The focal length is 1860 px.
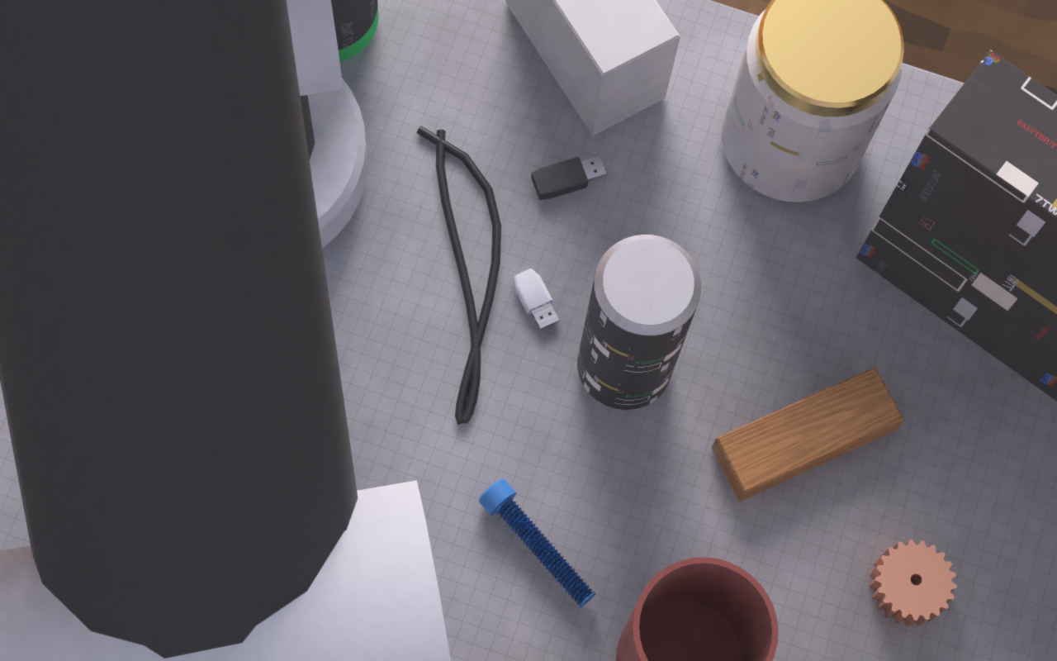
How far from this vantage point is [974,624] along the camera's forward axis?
99.9cm

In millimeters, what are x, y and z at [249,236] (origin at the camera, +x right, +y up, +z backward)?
(-62, 21, -413)

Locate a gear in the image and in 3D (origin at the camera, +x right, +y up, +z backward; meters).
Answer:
(923, 577), at (0.210, -0.131, -0.988)

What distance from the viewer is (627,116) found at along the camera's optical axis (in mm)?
1087

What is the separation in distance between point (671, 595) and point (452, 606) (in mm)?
117

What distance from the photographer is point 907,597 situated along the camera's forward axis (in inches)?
38.74

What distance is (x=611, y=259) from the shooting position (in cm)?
91.6

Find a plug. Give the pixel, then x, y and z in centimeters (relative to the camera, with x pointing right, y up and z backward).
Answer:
(535, 298), at (0.4, 1.8, -104.2)

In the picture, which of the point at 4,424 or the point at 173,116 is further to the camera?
the point at 4,424

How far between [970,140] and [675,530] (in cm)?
26.4

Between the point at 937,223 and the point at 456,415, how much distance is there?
0.28 meters

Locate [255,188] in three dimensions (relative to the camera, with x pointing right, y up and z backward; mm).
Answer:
(-61, 32, -414)

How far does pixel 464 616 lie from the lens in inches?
38.95

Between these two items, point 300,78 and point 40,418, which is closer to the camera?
point 40,418

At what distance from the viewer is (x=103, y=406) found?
1.346ft

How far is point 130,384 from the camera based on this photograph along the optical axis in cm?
40.8

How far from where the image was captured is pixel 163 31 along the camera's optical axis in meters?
0.40

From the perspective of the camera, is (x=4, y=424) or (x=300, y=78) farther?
(x=4, y=424)

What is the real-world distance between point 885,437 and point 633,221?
0.616 feet
